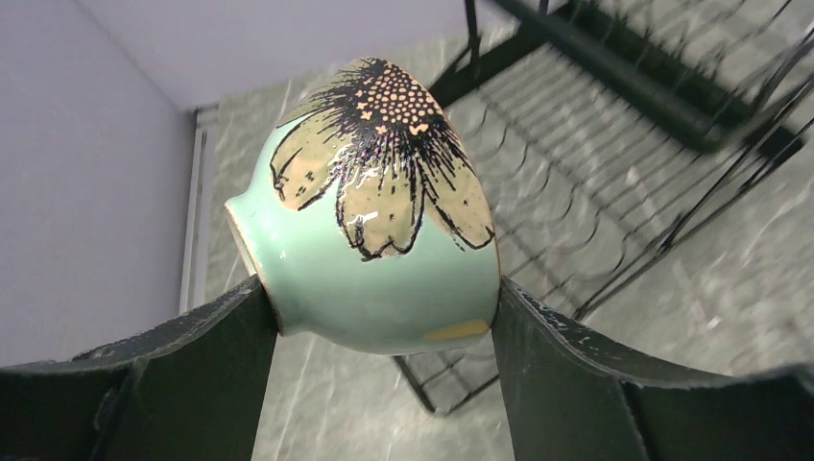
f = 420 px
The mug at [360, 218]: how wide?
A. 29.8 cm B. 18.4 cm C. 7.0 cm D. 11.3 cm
C.
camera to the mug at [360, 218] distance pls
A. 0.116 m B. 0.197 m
A.
